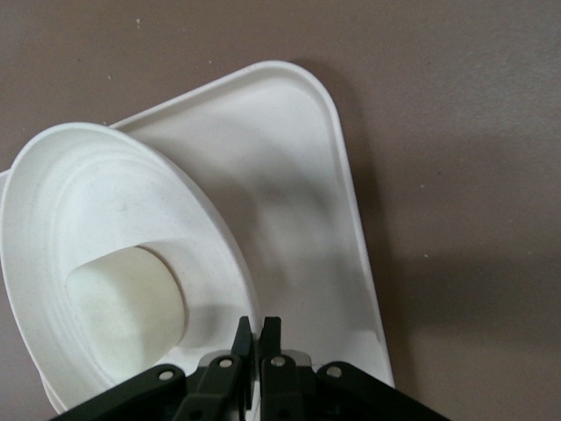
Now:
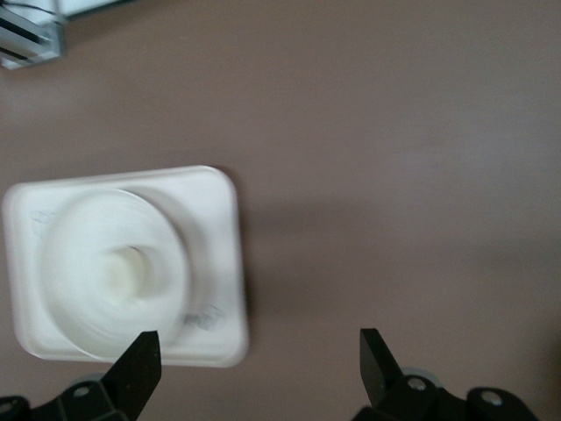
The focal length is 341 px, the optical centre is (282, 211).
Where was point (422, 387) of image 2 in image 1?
on the gripper
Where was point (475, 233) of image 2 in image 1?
out of view
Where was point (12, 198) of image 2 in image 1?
out of view
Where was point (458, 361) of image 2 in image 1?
out of view
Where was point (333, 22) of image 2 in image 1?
out of view
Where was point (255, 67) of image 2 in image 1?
out of view
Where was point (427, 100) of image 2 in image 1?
out of view
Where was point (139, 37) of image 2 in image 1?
out of view
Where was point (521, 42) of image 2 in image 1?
out of view
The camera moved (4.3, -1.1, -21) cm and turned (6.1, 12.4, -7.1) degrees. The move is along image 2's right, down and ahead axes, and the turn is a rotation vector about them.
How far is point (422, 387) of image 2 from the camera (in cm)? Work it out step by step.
In image 1: it moves with the camera, so can't triangulate
Estimated depth ≈ 10.1 cm
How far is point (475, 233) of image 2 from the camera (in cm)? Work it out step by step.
In image 1: out of view, so can't triangulate
Estimated depth ≈ 32.2 cm
